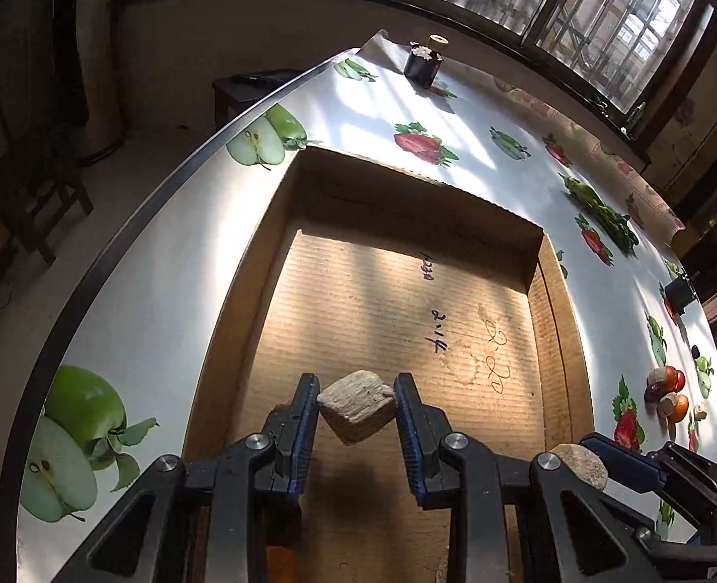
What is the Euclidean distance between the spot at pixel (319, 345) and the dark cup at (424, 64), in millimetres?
507 mm

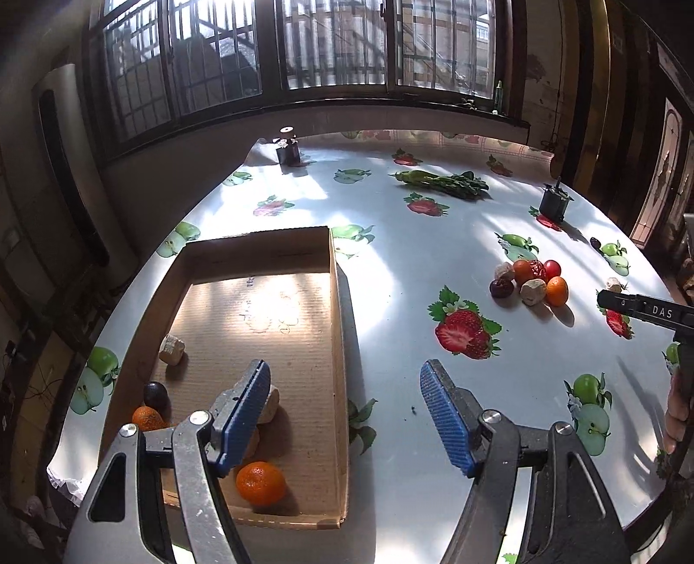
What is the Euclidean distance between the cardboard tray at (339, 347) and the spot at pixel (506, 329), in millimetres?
178 mm

